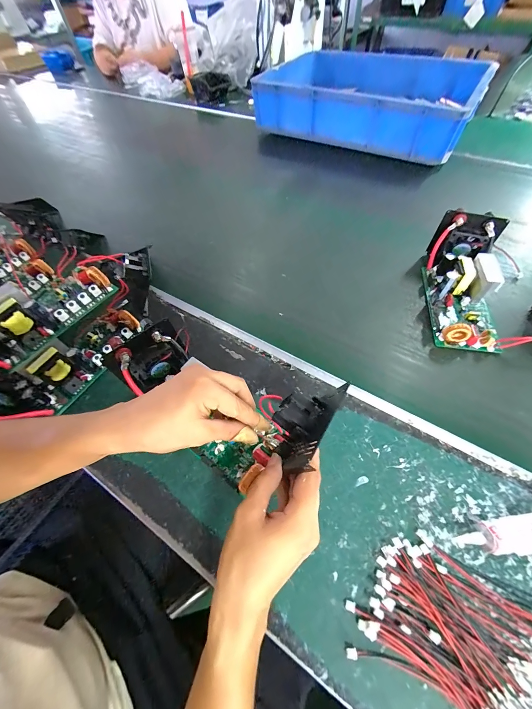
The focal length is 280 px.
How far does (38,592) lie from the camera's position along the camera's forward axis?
1.204 ft

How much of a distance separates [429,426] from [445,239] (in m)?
0.348

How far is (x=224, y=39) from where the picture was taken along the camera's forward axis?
0.982 m

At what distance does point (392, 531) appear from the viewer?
303 millimetres

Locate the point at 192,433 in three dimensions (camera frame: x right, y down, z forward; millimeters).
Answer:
(-66, 70, 246)

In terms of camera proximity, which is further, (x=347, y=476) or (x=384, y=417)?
(x=384, y=417)

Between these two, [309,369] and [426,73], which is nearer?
[309,369]

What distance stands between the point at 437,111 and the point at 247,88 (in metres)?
0.805

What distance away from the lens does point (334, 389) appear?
402mm

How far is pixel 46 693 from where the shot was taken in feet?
0.852

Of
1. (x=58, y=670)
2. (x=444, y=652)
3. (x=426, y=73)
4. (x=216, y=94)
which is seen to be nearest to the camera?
(x=444, y=652)

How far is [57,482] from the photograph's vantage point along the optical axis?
0.462 metres

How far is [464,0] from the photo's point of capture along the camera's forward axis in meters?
1.585

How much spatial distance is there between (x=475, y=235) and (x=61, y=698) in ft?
2.655

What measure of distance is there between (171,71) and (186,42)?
1.043ft

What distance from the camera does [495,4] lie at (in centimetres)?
159.7

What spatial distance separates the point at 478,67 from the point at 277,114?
584 millimetres

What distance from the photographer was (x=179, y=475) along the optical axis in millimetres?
350

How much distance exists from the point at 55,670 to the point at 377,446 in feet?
1.347

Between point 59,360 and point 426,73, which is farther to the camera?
point 426,73

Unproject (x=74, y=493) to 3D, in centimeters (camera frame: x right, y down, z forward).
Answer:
(-31.6, 23.1, 46.0)

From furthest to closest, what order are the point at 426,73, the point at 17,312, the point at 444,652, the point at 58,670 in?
1. the point at 426,73
2. the point at 17,312
3. the point at 58,670
4. the point at 444,652

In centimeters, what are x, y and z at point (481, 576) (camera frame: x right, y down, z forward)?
(21.6, 22.3, 27.9)
